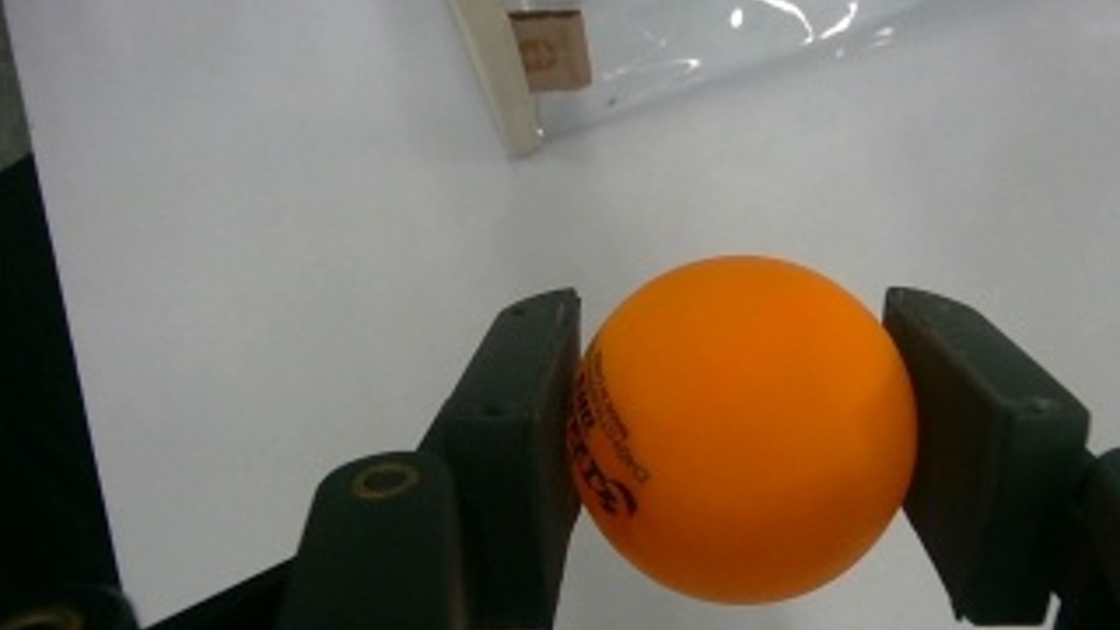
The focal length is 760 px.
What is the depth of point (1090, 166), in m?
0.220
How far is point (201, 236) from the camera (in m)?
0.249
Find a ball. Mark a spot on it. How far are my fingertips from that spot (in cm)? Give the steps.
Where the fingertips would meet: pixel (738, 411), depth ≈ 11.2 cm
Ball: pixel (743, 428), depth ≈ 8.4 cm
Ahead = object depth − fingertip depth = 8.4 − 11.2 = -2.8 cm
Right of the fingertips ≈ -0.2 cm
Down from the fingertips ≈ 0.0 cm
Total distance = √(ahead² + right² + down²) = √((-2.8)² + (-0.2)² + 0.0²) = 2.8 cm
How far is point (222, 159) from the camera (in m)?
0.250
